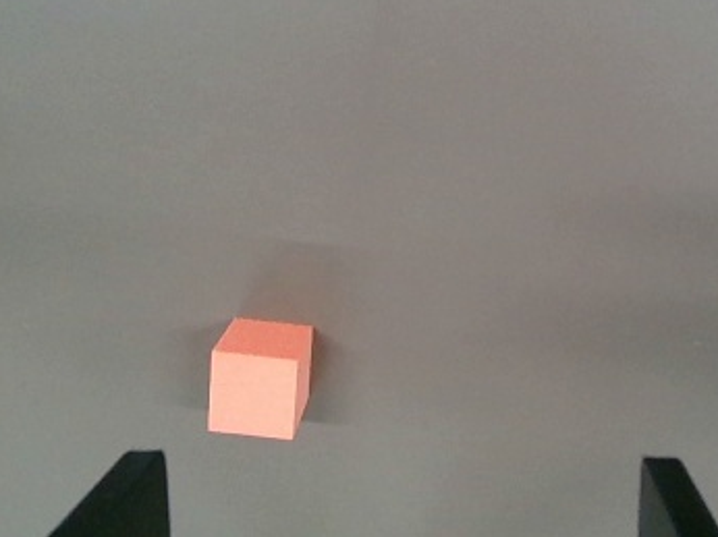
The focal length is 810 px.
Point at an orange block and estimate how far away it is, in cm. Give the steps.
Location: (262, 357)
Edge pixels: (254, 434), (265, 322)
Apparent span = sqrt((265 - 254)^2 + (434 - 322)^2) = 113 px
True span: about 8.0 cm
Distance = focal length * true span / apparent span = 810 * 8.0 / 113 = 57.3 cm
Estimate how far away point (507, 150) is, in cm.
58.0
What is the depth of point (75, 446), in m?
0.64
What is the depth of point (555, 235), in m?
0.60
